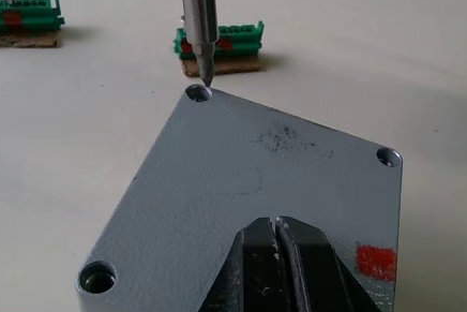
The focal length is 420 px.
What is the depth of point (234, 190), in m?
0.113
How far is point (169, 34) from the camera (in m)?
0.241
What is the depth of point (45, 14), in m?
0.214
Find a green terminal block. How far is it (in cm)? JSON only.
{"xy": [26, 14], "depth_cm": 21.0}
